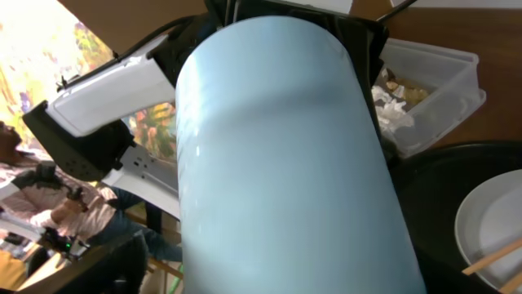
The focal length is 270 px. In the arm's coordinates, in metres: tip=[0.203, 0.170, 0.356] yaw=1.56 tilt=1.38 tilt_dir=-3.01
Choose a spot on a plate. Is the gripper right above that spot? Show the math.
Plate: pixel (488, 221)
Spot straight below the gripper: below the image
Gap right in the image ~ 0.123 m
Gap up in the image ~ 0.171 m
Image right, in the arm's axes = (cos(yaw), sin(yaw)) = (cos(1.56), sin(1.56)) = (0.011, 1.000)
Image up, in the arm's axes = (-sin(yaw), cos(yaw)) = (-1.000, 0.011)
Move = gap right * image right + gap up * image up = 0.123 * (0.011, 1.000) + 0.171 * (-1.000, 0.011) = (-0.170, 0.125) m
New position = tip + move = (0.203, 0.170) + (-0.170, 0.125) = (0.033, 0.295) m
Length of the move = sqrt((-0.170)**2 + 0.125**2) = 0.211 m
Lined up (within 0.02 m)? 0.211 >= 0.02, so no
